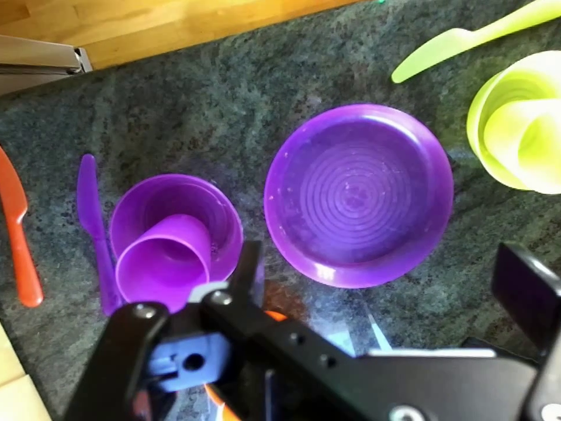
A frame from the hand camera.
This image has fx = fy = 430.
What's the depth to the orange knife @ (x=13, y=222)?

43.3 cm

depth from camera for the purple knife @ (x=97, y=234)

43.8 cm

Let me know the depth of the spot at pixel (x=97, y=325).

47.3 cm

how far away is the spot at pixel (x=66, y=102) from the camera in this shot

40.3 cm

